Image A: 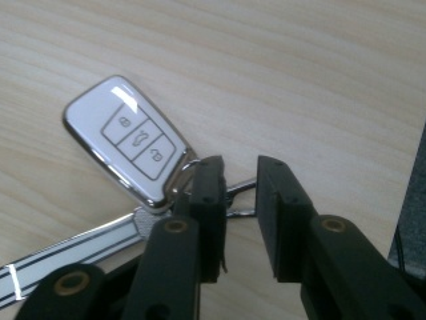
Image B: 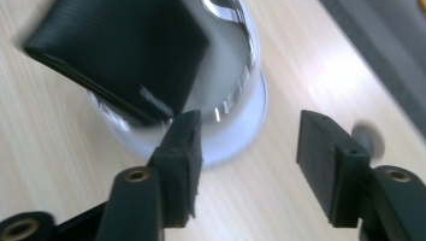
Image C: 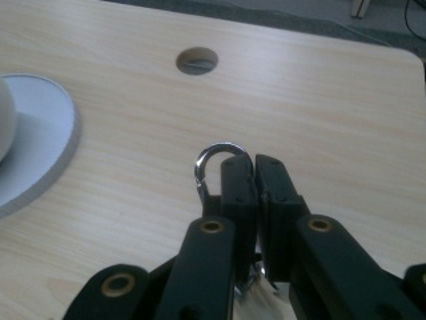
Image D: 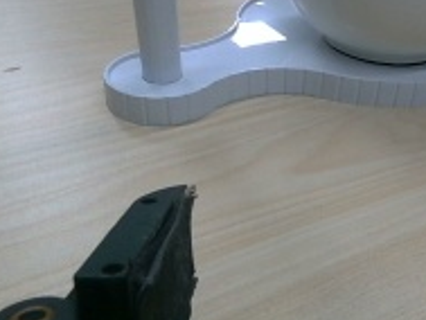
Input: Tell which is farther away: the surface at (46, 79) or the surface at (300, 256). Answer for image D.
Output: The surface at (46, 79)
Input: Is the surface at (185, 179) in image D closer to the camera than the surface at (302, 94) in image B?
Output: Yes
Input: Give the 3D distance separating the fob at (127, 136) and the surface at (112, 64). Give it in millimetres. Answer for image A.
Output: 49 mm
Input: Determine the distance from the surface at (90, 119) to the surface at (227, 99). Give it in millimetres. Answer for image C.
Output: 141 mm
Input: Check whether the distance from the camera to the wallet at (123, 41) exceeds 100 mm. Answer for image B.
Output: Yes
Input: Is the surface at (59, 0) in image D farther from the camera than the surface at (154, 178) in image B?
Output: Yes
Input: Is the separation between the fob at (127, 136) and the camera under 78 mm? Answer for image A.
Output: No
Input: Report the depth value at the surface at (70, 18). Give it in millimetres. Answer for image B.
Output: 150 mm
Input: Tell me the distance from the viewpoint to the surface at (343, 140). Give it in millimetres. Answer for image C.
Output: 259 mm
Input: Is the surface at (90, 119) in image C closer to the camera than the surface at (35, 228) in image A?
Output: No
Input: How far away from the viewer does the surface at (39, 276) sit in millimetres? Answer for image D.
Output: 170 mm
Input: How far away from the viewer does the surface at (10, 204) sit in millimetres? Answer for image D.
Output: 202 mm
